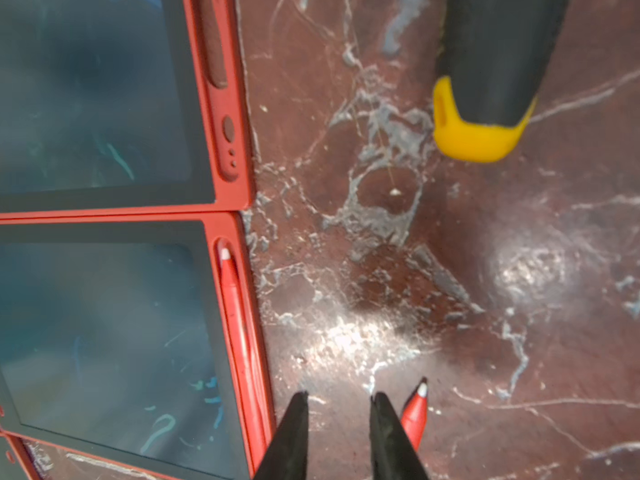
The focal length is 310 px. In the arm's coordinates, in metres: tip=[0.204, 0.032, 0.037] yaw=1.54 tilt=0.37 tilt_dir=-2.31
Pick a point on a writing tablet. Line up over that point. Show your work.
Writing tablet: at (87, 303)
Where the gripper would land: (360, 352)
Error right in the picture ~ -0.145 m
Error up in the picture ~ 0.001 m
Picture right, in the arm's axes = (cos(yaw), sin(yaw)) = (cos(1.54), sin(1.54)) = (0.031, 1.000)
Picture up, in the arm's axes = (-sin(yaw), cos(yaw)) = (-1.000, 0.031)
Move = error right * picture right + error up * picture up = -0.145 * (0.031, 1.000) + 0.001 * (-1.000, 0.031) = (-0.005, -0.145) m
Target = tip + move = (0.204, 0.032) + (-0.005, -0.145) = (0.199, -0.113) m
Length of the move = sqrt((-0.005)**2 + (-0.145)**2) = 0.145 m
Lined up already (within 0.02 m)? 0.145 >= 0.02, so no
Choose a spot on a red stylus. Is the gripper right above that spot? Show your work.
Red stylus: at (415, 411)
Where the gripper would land: (360, 352)
Error right in the picture ~ 0.023 m
Error up in the picture ~ -0.019 m
Picture right, in the arm's axes = (cos(yaw), sin(yaw)) = (cos(1.54), sin(1.54)) = (0.031, 1.000)
Picture up, in the arm's axes = (-sin(yaw), cos(yaw)) = (-1.000, 0.031)
Move = error right * picture right + error up * picture up = 0.023 * (0.031, 1.000) + (-0.019) * (-1.000, 0.031) = (0.020, 0.022) m
Target = tip + move = (0.204, 0.032) + (0.020, 0.022) = (0.224, 0.054) m
Length of the move = sqrt(0.020**2 + 0.022**2) = 0.030 m
Lined up (within 0.02 m)? 0.030 >= 0.02, so no
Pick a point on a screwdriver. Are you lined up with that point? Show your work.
Screwdriver: at (505, 4)
Where the gripper would land: (360, 352)
Error right in the picture ~ 0.035 m
Error up in the picture ~ 0.100 m
Picture right, in the arm's axes = (cos(yaw), sin(yaw)) = (cos(1.54), sin(1.54)) = (0.031, 1.000)
Picture up, in the arm's axes = (-sin(yaw), cos(yaw)) = (-1.000, 0.031)
Move = error right * picture right + error up * picture up = 0.035 * (0.031, 1.000) + 0.100 * (-1.000, 0.031) = (-0.099, 0.038) m
Target = tip + move = (0.204, 0.032) + (-0.099, 0.038) = (0.105, 0.070) m
Length of the move = sqrt((-0.099)**2 + 0.038**2) = 0.106 m
Lined up (within 0.02 m)? 0.106 >= 0.02, so no
